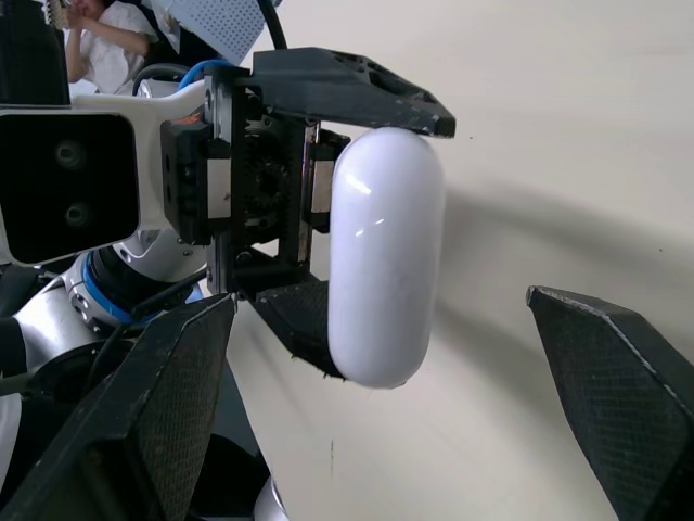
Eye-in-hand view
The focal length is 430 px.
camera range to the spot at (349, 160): 3.1 in
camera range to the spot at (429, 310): 3.3 in
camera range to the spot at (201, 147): 5.1 in
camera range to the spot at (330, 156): 5.7 in
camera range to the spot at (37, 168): 4.6 in
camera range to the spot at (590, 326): 3.1 in
